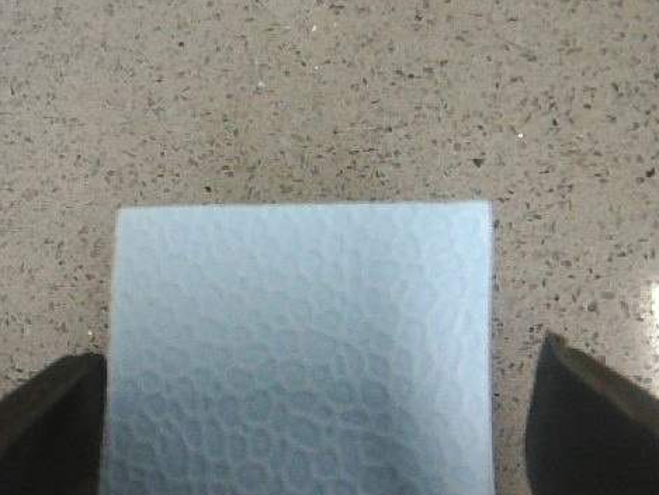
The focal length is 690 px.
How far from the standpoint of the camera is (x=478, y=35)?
0.233 metres

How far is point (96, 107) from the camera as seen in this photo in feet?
0.856

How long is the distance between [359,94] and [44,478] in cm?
17.9

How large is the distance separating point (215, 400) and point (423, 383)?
3.1cm

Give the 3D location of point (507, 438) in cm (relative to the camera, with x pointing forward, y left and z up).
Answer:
(20.6, -5.3, -5.6)

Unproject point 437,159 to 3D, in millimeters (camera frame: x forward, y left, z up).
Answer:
(228, -36, 29)

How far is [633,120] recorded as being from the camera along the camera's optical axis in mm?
217

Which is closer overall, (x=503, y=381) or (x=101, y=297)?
(x=503, y=381)

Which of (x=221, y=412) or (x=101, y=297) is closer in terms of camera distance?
(x=221, y=412)

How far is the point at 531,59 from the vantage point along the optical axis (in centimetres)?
22.7

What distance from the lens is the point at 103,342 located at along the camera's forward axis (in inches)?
9.48

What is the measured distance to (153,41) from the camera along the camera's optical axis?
0.261m

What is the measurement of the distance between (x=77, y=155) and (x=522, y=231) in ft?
0.535

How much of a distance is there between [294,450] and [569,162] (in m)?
0.154

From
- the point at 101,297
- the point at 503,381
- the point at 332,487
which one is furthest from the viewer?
the point at 101,297

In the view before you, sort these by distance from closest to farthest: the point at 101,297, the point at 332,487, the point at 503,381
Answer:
the point at 332,487 → the point at 503,381 → the point at 101,297

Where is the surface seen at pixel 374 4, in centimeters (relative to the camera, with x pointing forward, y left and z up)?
(24.4, -1.6, 8.6)

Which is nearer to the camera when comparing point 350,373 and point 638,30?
point 350,373

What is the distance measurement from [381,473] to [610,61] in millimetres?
175

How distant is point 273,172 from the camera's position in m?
0.239

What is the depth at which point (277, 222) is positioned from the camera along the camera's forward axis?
10.6 cm

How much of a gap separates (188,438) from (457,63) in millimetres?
171

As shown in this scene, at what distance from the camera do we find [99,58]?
0.265 m
